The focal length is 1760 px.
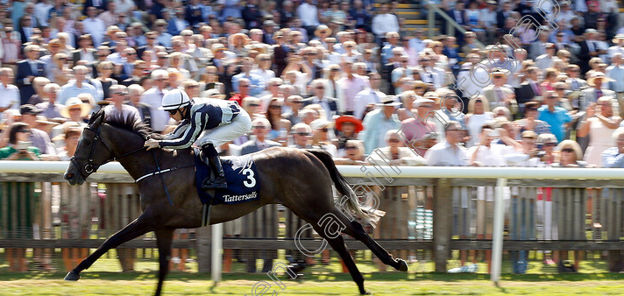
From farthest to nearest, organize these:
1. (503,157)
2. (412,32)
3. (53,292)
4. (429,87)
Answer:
(412,32) > (429,87) > (503,157) > (53,292)

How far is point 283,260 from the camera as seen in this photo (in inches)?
567

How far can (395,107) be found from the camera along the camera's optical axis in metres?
17.5

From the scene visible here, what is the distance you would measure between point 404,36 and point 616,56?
12.1 ft

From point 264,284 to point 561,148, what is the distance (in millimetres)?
3699

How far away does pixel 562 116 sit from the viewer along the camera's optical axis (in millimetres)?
19178

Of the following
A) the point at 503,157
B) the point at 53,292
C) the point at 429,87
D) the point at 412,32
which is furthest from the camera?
the point at 412,32

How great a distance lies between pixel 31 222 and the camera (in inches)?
548

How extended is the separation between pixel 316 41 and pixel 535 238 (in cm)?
855

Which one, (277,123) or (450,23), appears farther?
(450,23)

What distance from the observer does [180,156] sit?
43.0 ft

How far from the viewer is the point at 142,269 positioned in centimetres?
1424

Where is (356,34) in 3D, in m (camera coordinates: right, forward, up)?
(0.60, 23.96, 1.55)

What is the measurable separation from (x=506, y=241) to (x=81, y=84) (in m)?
5.90

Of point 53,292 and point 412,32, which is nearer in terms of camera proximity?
point 53,292

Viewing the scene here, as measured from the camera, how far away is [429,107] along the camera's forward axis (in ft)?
57.1

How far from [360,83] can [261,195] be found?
7.01 metres

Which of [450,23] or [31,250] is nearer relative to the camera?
[31,250]

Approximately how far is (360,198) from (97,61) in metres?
7.54

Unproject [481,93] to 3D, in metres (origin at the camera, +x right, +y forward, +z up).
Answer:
(1.97, 20.40, 0.63)

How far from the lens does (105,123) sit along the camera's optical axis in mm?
12974

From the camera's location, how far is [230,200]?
13.0 metres

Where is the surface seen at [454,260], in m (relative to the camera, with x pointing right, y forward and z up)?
(1.17, 14.41, -0.92)
